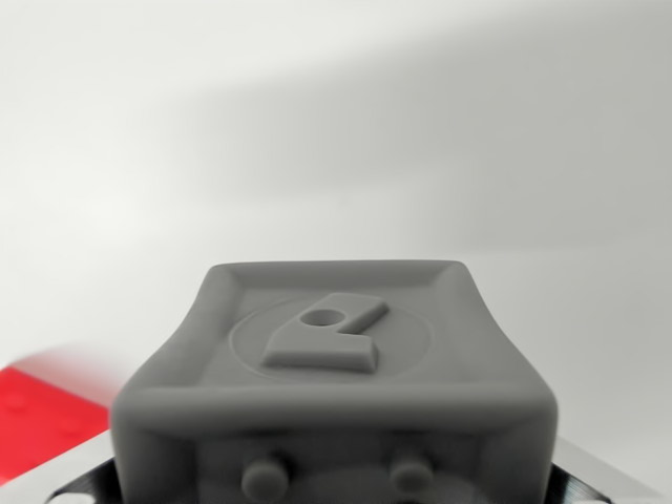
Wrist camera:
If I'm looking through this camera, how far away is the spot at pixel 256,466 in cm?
7.0

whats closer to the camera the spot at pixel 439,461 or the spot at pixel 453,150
spot at pixel 439,461

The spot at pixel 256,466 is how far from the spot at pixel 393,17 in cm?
16.8

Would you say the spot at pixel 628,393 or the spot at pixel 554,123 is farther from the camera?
spot at pixel 628,393

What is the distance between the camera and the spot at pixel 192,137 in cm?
20.4

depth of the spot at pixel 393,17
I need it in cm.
19.1

